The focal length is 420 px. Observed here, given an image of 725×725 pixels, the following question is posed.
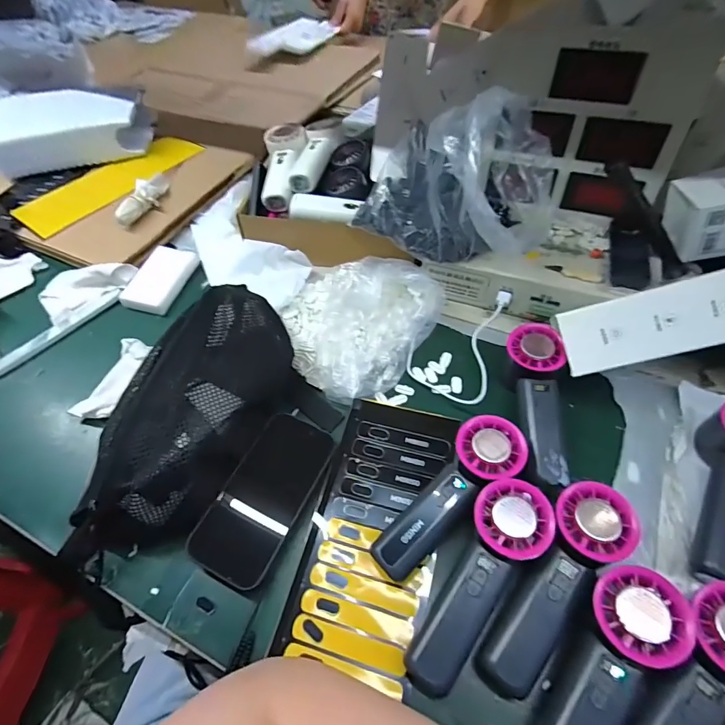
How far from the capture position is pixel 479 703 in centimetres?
29.8

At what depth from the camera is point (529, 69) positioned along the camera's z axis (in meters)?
0.448

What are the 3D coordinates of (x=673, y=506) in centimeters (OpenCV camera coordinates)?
(26.9, 12.5, 36.4)

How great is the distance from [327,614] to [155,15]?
1658mm

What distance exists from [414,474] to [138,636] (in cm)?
28.3

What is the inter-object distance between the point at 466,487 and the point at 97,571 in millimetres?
322

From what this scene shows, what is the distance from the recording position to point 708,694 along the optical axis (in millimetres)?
261

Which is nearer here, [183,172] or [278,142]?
[278,142]

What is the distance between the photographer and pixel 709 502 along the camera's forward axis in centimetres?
34.4

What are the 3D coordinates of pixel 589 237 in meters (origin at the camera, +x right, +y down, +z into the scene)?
(0.264, -0.146, 0.490)

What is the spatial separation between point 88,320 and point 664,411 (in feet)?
2.218

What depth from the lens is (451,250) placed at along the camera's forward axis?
466mm

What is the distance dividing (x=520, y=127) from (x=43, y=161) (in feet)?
2.501

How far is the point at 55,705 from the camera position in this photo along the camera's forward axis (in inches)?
33.90

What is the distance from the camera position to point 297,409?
0.448 meters

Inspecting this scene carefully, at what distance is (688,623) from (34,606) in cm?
107.7

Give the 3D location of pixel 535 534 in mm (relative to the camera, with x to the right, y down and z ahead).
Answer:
(131, 131, 320)

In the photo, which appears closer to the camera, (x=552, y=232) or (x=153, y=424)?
(x=153, y=424)

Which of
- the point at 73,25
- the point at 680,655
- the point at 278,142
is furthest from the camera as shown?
the point at 73,25

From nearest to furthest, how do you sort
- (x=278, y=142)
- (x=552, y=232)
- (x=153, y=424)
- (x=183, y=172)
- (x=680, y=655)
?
(x=680, y=655)
(x=153, y=424)
(x=552, y=232)
(x=278, y=142)
(x=183, y=172)

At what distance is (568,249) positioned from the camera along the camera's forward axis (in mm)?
483

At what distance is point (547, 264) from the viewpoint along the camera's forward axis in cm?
47.3

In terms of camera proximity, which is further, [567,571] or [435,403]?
[435,403]
